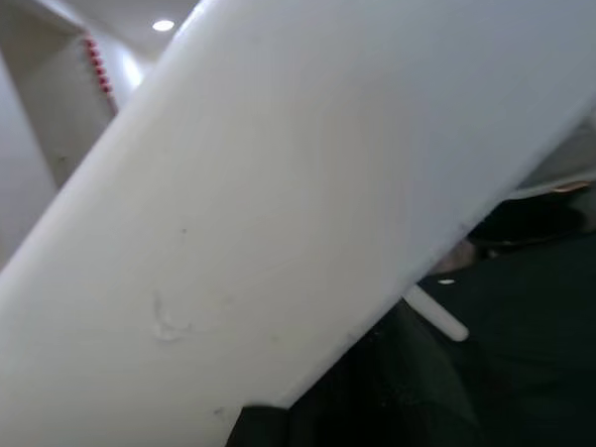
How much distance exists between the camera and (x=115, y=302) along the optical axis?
6.5 centimetres

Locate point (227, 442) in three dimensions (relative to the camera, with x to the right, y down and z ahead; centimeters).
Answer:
(-1.2, 3.6, 6.7)

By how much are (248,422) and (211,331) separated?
0.63 inches

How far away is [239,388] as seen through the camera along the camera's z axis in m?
0.067

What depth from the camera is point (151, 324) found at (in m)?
0.065

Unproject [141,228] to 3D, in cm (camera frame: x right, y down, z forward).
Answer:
(-2.3, 0.1, 6.1)

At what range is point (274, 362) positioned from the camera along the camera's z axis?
0.064 metres

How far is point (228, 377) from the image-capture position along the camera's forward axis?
6.6 cm

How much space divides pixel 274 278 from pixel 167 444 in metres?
0.038

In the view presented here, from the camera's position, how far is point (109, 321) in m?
0.066

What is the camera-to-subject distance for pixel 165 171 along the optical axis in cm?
5.9

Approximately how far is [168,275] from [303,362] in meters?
0.025

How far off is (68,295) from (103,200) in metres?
0.017

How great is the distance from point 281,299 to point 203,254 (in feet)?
0.044

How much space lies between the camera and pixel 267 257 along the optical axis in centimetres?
6.0

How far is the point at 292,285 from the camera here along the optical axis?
6.1cm

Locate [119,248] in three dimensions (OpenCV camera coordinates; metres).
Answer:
(-0.027, 0.004, 0.062)
